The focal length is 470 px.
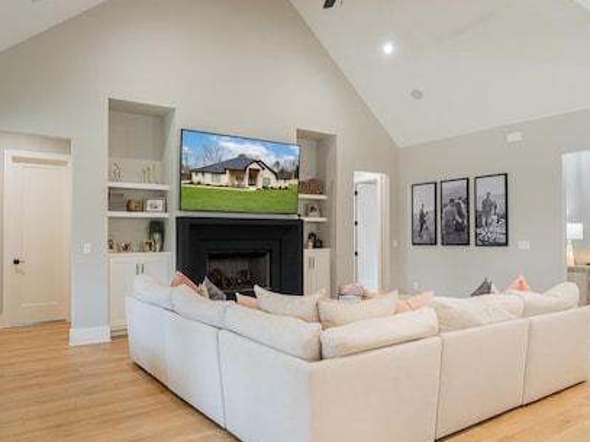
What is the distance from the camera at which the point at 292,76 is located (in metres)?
7.33

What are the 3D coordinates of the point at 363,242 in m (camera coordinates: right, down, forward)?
(1.45, 0.46, 9.84)

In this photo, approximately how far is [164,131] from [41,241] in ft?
7.70

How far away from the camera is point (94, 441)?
2.88 metres

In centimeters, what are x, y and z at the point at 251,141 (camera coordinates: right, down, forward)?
(-61, -113, 674)

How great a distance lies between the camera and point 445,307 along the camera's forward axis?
9.51 feet

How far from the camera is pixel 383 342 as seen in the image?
2.47 metres

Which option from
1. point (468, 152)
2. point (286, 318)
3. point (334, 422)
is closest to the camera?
point (334, 422)

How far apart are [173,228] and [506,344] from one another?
447cm

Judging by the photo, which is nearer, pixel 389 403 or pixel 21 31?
pixel 389 403

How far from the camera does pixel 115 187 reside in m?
6.10

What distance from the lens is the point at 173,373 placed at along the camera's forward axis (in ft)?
11.9

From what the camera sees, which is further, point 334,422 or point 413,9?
point 413,9

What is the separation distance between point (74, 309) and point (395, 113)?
563 cm

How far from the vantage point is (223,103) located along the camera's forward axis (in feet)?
21.8

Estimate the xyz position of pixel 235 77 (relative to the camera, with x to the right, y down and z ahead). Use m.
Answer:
(-0.83, -2.04, 6.77)

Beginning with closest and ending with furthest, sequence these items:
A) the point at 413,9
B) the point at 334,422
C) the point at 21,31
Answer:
the point at 334,422 < the point at 21,31 < the point at 413,9

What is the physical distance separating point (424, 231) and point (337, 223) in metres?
1.59

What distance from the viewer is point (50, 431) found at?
3.04 meters

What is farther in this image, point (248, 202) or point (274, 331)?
point (248, 202)

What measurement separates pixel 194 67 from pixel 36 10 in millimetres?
2062

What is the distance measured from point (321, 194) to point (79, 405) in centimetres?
506

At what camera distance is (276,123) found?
711cm
